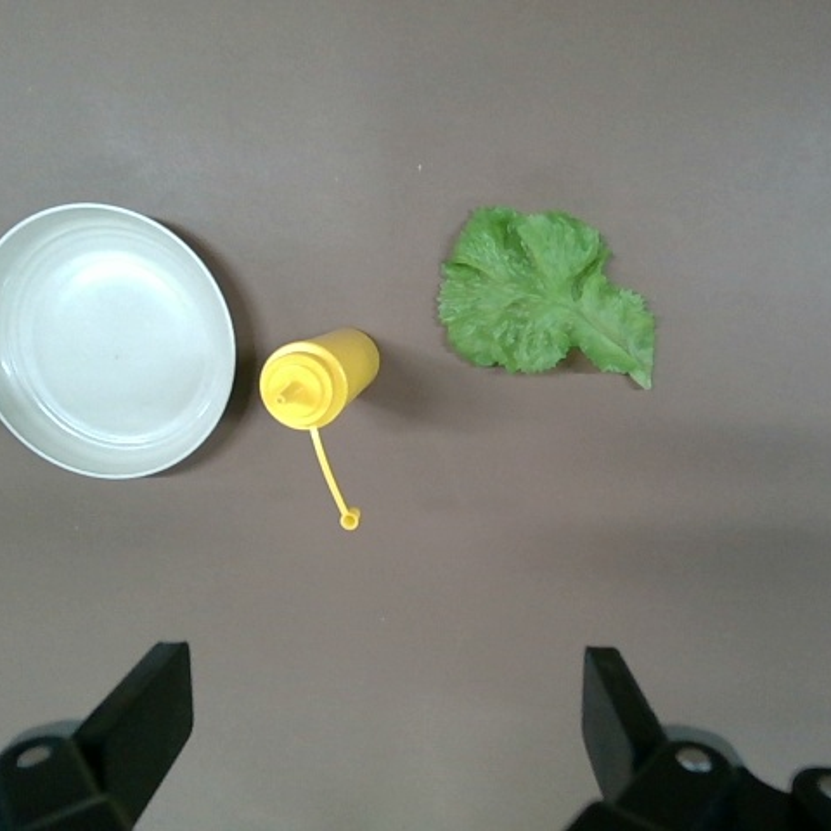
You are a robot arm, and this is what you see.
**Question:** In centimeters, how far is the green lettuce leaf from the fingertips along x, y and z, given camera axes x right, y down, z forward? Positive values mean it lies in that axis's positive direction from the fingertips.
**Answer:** [7.4, -14.7, 30.4]

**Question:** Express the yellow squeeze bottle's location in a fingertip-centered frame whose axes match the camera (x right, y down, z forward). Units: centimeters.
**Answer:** [-5.3, -8.0, 18.2]

